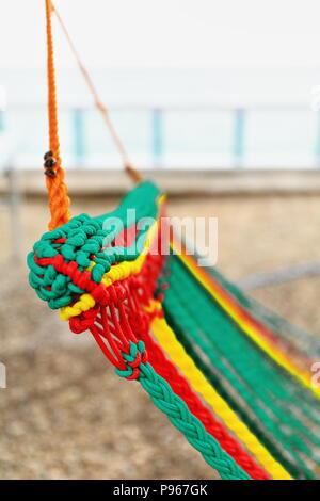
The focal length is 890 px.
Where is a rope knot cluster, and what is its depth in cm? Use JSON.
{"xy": [72, 262], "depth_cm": 106.1}
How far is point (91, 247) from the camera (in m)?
1.089
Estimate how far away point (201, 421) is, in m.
1.231
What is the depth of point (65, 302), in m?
1.064
